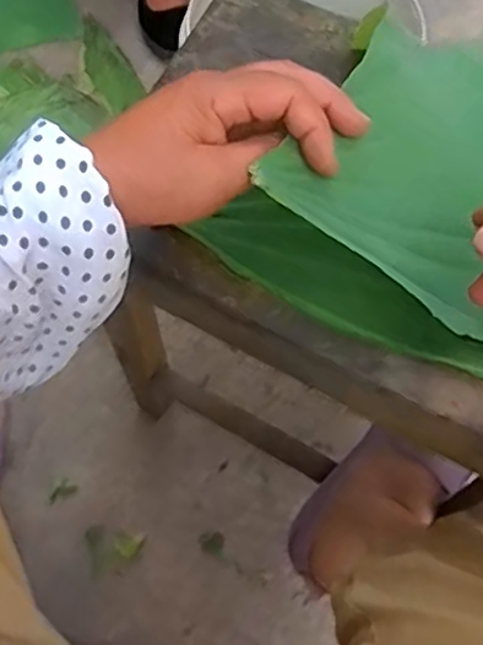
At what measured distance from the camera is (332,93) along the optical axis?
384 millimetres

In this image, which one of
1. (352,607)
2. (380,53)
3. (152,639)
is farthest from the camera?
(152,639)

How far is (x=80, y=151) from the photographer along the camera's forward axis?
345mm

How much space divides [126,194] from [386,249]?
142 millimetres

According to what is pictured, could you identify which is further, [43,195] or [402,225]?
[402,225]

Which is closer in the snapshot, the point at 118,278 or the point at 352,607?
the point at 118,278

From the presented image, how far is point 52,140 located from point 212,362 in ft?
2.038

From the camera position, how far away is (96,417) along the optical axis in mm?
919

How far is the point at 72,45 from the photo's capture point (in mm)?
1116

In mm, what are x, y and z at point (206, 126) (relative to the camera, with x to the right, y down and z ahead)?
(-17, -96, 354)

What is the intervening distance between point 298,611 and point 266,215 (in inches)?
21.28

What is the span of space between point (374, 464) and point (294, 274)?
223mm

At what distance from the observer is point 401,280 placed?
0.404 metres

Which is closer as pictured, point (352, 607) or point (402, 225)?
point (402, 225)

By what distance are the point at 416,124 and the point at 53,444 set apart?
2.087 ft

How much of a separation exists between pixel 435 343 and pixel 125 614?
1.820 feet

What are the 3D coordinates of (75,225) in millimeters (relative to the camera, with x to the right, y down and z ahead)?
(-79, -47, 345)

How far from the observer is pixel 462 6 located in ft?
3.804

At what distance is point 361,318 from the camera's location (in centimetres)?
45.7

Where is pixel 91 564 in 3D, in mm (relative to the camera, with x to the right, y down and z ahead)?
(-171, 269, 873)

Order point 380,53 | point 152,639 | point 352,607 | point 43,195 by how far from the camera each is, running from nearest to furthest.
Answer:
point 43,195
point 380,53
point 352,607
point 152,639

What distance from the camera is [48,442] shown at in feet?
2.985

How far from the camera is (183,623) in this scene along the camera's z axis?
0.847m
